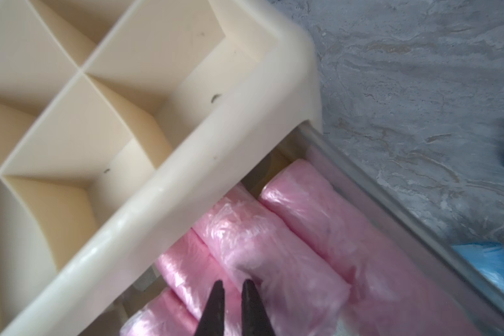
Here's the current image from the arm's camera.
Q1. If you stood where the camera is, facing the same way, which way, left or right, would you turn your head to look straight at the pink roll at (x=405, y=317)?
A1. right

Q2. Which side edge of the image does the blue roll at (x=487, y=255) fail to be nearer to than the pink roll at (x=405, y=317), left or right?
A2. left

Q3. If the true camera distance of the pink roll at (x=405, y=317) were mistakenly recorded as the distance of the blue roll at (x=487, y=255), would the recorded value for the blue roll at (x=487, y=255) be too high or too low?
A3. too low

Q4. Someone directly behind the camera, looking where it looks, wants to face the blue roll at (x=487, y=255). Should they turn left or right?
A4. right

